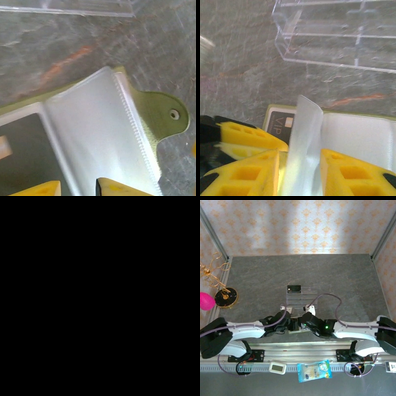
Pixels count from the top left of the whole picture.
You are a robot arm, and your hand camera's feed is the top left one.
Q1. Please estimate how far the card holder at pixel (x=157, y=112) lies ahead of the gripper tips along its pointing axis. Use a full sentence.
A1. The approach depth from the fingertips to the card holder at pixel (x=157, y=112) is about 92 millimeters.

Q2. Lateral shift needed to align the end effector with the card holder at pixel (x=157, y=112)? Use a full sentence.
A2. Taken left-right from the claw, the card holder at pixel (x=157, y=112) is located 71 millimeters to the right.

